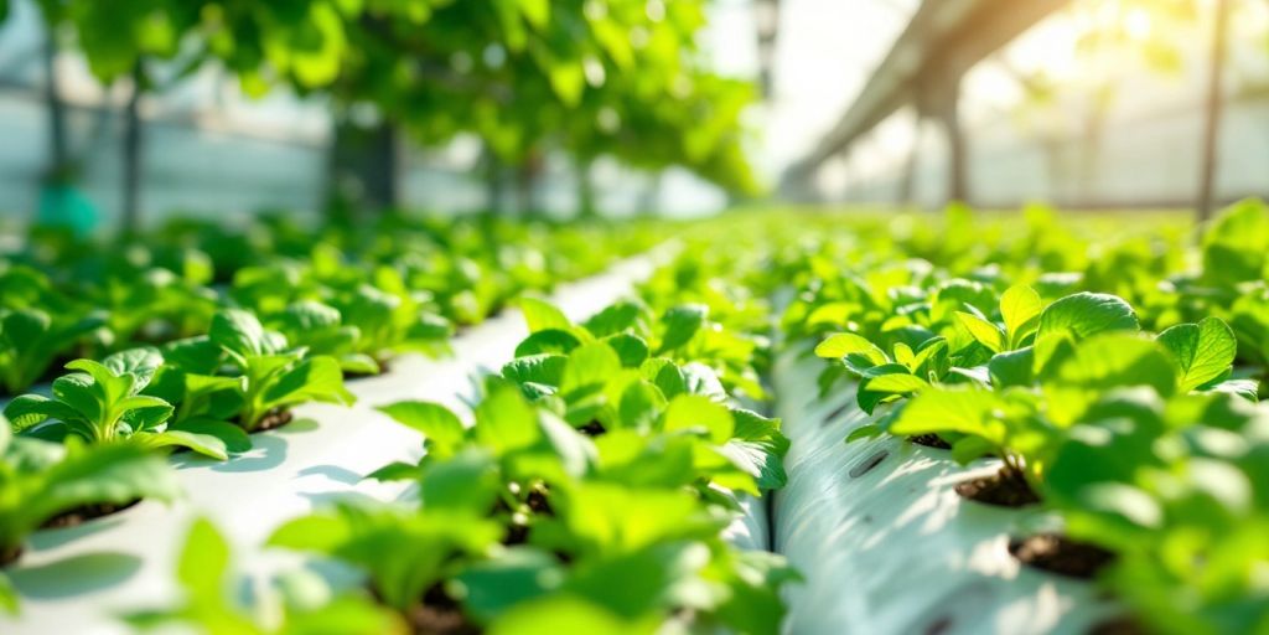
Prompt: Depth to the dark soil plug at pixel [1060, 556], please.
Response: It's about 0.613 m away.

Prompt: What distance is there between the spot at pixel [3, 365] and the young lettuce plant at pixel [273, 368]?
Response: It's about 0.291 m.

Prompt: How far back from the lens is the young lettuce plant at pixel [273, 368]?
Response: Its depth is about 0.854 m.

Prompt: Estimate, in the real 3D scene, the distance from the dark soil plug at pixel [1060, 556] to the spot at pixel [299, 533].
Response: The distance is about 0.377 m.

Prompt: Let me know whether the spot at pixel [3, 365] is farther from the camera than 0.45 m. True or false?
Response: True.

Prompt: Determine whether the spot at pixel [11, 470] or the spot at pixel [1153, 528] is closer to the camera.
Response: It's the spot at pixel [1153, 528].

